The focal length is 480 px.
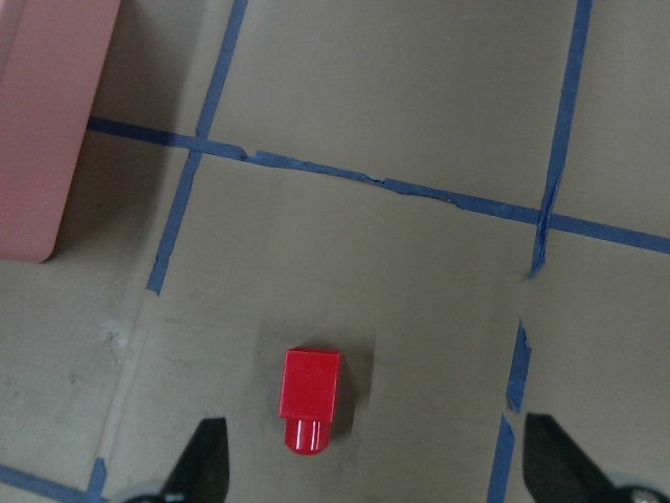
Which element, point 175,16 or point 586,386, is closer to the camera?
point 586,386

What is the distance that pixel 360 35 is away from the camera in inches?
13.18

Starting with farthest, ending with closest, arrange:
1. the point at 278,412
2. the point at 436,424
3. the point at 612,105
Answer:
the point at 612,105 → the point at 436,424 → the point at 278,412

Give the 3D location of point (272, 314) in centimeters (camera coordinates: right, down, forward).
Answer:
(-4.4, 4.3, 31.0)

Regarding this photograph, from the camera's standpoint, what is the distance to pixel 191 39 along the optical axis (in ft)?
1.132

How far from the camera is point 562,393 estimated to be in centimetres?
28.9

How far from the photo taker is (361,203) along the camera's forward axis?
0.317 metres

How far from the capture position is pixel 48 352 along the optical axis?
1.043 feet

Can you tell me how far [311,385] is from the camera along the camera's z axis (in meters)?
0.271

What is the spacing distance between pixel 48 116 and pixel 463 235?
10.46 inches

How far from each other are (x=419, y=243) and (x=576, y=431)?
144mm

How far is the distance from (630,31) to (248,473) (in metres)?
0.377

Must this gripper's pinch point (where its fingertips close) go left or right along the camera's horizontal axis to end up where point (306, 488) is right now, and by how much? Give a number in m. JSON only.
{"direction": "left", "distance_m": 0.032}

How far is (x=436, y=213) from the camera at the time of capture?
0.312m

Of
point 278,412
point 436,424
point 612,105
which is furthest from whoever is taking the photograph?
point 612,105

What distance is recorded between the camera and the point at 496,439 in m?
0.288

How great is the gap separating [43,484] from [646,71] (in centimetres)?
47.0

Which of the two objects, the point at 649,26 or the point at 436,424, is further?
the point at 649,26

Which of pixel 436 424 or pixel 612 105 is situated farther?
pixel 612 105

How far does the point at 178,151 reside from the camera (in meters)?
0.333

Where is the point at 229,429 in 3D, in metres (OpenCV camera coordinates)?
(-0.069, 0.113, 0.301)

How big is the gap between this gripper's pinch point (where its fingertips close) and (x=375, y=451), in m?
0.147

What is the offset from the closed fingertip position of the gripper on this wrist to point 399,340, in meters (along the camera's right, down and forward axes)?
(0.025, -0.003, 0.142)

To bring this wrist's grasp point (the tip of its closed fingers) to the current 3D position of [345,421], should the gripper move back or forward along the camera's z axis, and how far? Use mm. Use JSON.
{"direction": "forward", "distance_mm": 137}

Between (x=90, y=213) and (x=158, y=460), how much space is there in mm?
169

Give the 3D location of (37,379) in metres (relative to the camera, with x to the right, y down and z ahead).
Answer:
(-0.199, 0.086, 0.316)

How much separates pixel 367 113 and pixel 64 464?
300 mm
